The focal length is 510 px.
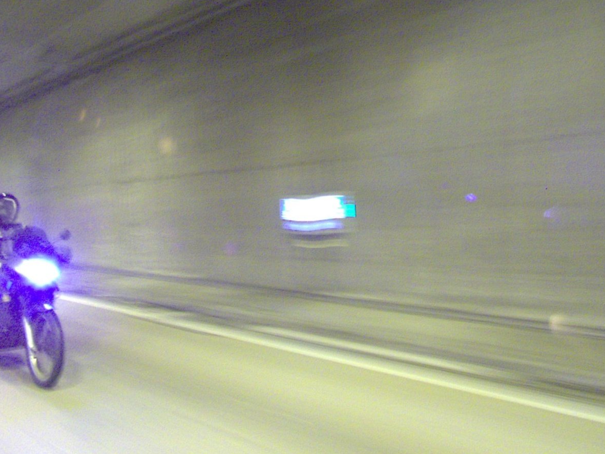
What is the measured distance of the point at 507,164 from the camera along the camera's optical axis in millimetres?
5760

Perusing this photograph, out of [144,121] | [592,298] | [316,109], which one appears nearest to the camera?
[592,298]

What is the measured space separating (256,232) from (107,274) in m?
5.06

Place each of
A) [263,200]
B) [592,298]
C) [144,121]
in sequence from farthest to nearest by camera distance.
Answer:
[144,121] > [263,200] > [592,298]

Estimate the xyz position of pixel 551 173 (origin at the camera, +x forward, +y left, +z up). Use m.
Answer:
(5.36, -2.64, 0.55)

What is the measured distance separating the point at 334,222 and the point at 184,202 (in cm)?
373

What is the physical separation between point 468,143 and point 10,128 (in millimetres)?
14884

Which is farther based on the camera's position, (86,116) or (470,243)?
(86,116)

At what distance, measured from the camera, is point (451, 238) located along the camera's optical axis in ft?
20.3

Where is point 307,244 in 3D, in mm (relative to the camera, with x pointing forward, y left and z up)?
(7794, -83, -257)

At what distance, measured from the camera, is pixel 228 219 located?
9.06 meters

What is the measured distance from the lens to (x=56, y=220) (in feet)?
45.4

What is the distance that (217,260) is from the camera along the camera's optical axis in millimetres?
9256

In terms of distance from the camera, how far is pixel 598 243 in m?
5.17

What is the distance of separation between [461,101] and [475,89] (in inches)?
8.0

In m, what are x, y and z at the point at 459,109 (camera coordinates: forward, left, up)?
(6.07, -1.88, 1.37)

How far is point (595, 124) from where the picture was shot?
16.7 feet

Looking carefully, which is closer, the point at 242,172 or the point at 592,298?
the point at 592,298

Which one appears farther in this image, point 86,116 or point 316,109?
point 86,116

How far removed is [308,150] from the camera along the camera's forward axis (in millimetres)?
7655

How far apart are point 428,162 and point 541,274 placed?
185cm

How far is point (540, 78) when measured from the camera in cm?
543

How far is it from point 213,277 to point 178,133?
2.79m
